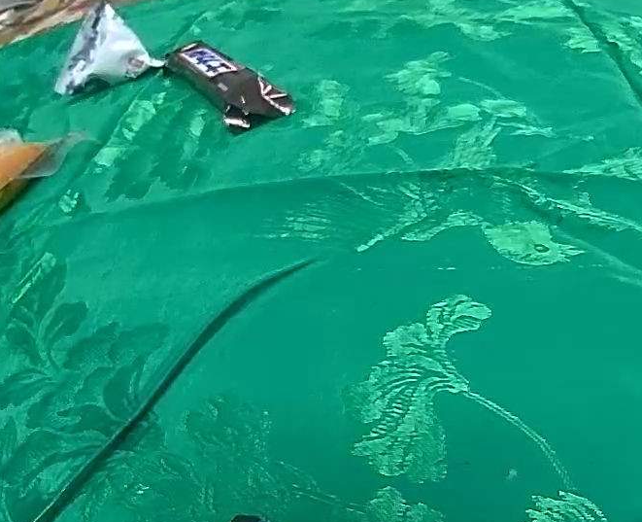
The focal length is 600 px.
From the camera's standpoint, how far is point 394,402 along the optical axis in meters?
0.137

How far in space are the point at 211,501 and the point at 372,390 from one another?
1.84 inches

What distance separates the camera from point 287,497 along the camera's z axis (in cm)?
12.4

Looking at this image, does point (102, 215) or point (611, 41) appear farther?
point (611, 41)

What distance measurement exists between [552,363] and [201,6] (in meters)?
0.409

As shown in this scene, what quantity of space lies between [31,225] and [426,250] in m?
0.170

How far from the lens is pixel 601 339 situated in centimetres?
13.8

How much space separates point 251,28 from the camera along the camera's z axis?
0.366 meters

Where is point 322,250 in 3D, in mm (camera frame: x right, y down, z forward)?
(1, -3, 183)

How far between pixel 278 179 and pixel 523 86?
0.386 ft

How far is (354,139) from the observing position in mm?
232

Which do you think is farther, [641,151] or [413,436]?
[641,151]

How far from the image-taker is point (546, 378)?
13.3 centimetres

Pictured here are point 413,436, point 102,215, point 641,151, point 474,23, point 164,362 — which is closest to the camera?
point 413,436

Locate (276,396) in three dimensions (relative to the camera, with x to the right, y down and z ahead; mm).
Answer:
(-11, 33, 145)

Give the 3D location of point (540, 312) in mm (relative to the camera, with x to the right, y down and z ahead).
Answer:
(57, 13, 149)

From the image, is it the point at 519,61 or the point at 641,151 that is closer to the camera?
the point at 641,151

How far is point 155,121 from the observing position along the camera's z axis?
282mm

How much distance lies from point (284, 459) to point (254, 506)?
0.52 inches

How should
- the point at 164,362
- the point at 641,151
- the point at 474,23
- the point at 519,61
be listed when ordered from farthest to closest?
the point at 474,23 → the point at 519,61 → the point at 641,151 → the point at 164,362

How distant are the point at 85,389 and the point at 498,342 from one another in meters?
0.115

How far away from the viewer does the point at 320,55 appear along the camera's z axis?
1.008 ft

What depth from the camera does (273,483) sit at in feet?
0.417
